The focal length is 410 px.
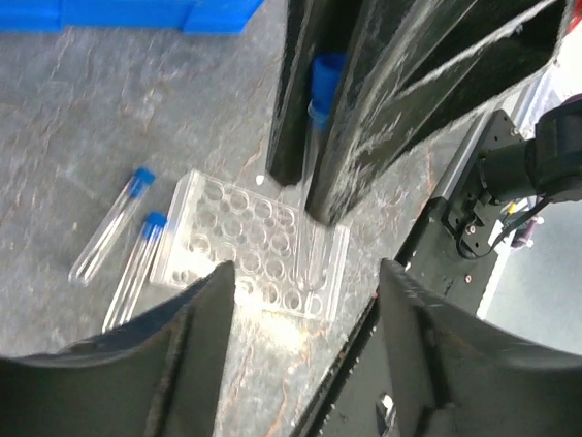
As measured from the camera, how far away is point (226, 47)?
33.2 centimetres

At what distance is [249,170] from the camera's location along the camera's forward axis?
1.071 ft

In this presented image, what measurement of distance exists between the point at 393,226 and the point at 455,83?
0.29 metres

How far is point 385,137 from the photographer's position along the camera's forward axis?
103 mm

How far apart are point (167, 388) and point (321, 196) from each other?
0.06 m

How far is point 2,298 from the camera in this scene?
0.778 ft

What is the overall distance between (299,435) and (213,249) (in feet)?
0.54

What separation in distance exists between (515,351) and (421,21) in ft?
0.21

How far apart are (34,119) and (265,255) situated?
0.18m

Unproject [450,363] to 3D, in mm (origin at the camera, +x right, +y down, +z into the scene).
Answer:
(29, 26, 72)

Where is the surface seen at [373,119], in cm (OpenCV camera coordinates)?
(1.9, -2.3, 9.4)

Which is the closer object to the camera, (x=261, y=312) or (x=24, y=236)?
(x=24, y=236)

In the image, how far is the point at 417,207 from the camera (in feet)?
1.37

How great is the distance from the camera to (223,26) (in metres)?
0.32

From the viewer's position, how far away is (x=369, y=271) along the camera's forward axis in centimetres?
37.5

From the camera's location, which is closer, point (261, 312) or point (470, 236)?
point (261, 312)

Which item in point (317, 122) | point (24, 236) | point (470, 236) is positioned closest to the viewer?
point (317, 122)

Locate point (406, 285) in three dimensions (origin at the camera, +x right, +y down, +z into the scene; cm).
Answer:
(3.3, 1.9, 11.4)

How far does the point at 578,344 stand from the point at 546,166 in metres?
0.32

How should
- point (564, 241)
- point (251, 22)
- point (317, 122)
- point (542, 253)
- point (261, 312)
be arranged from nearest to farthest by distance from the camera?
point (317, 122) → point (261, 312) → point (251, 22) → point (542, 253) → point (564, 241)

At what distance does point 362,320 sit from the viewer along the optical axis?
1.192ft

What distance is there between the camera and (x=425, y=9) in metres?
0.08

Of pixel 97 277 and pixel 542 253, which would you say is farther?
pixel 542 253
